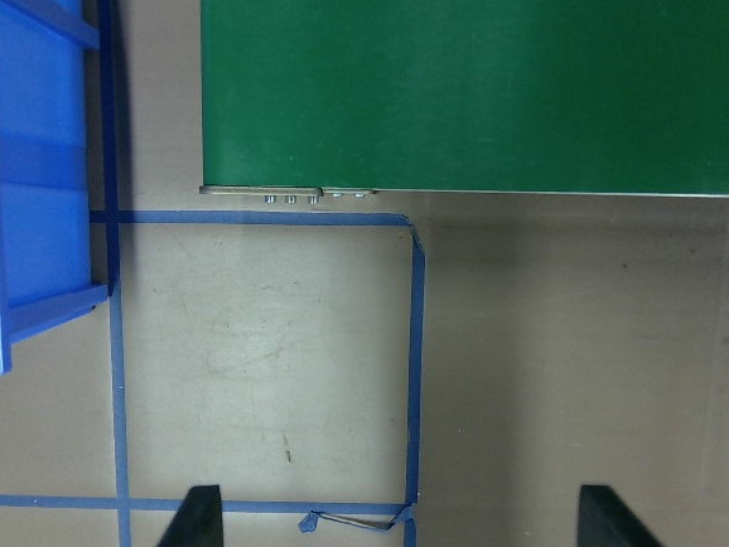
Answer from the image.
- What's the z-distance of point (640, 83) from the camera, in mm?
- Looks like 376 mm.
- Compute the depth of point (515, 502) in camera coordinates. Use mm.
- The depth is 479 mm.
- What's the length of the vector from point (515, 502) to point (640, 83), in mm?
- That's roughly 330 mm.
